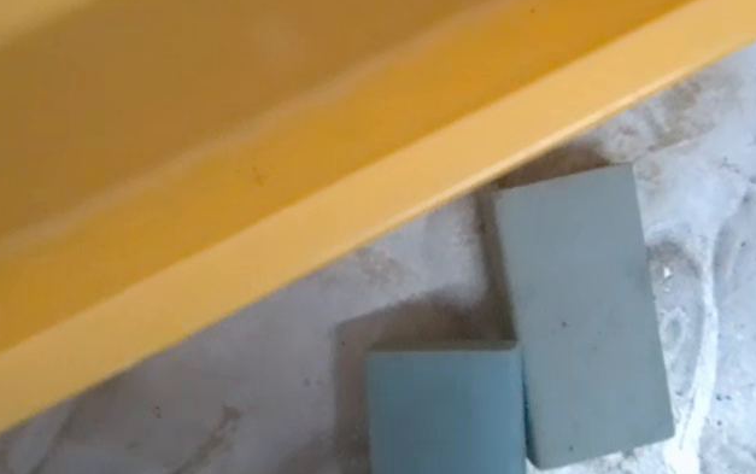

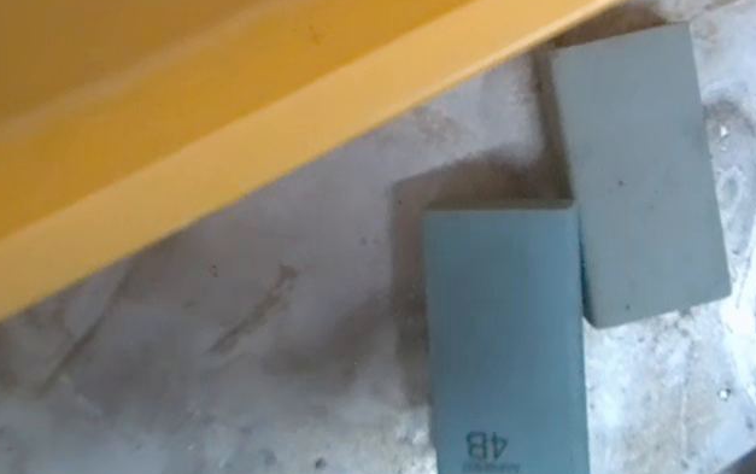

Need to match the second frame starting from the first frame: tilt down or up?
Down.
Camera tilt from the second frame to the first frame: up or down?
Up.
